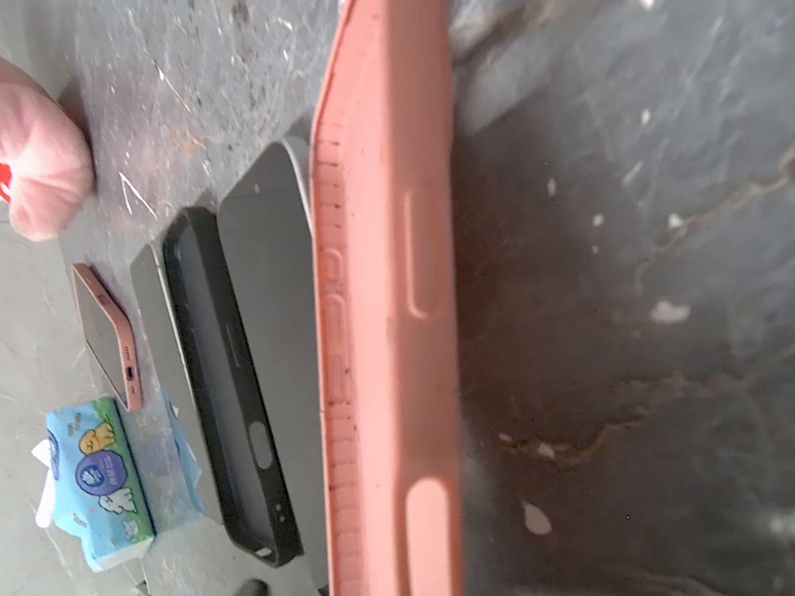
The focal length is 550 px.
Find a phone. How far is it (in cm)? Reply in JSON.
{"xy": [108, 330], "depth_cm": 41.9}
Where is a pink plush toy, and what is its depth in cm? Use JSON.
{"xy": [4, 136], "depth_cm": 33.5}
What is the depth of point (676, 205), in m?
0.084
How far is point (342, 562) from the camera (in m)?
0.130
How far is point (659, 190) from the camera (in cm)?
8.6
